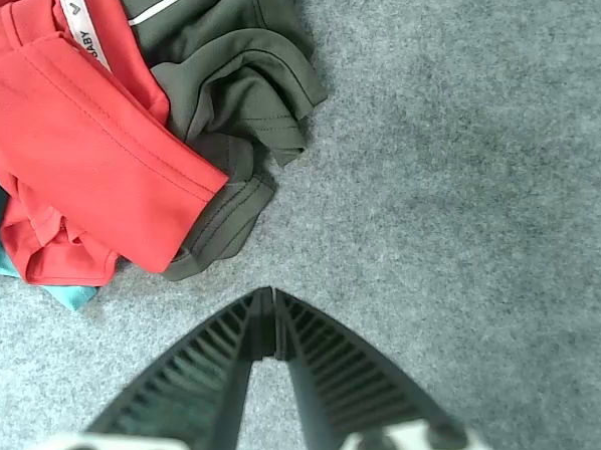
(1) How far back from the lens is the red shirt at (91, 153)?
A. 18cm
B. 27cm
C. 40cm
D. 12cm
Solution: A.
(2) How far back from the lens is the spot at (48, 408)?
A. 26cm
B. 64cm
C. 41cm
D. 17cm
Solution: A.
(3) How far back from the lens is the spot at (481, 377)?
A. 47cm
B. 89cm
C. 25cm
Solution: C.
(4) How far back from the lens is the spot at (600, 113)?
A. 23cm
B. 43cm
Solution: A.
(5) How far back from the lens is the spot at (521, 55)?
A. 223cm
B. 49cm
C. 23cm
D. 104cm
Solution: C.
